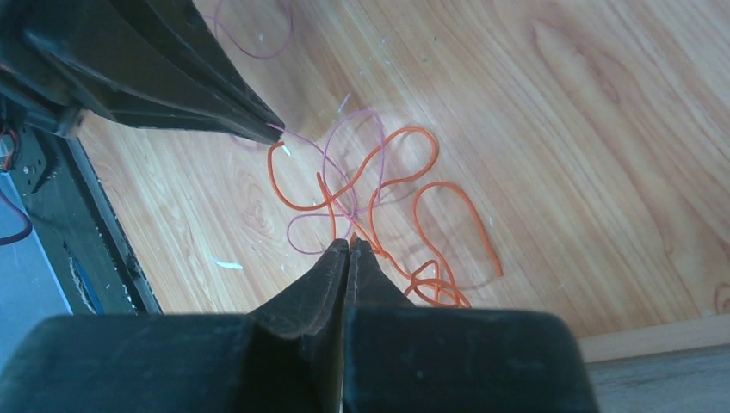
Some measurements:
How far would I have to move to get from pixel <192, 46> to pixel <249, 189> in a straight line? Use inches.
roughly 4.7 in
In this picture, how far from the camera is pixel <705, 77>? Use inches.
It's 5.1 in away.
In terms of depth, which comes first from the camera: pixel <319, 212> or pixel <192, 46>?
pixel <192, 46>
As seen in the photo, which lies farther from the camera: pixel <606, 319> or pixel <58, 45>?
My answer is pixel <606, 319>.
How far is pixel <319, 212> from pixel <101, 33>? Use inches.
Close to 5.5 in.
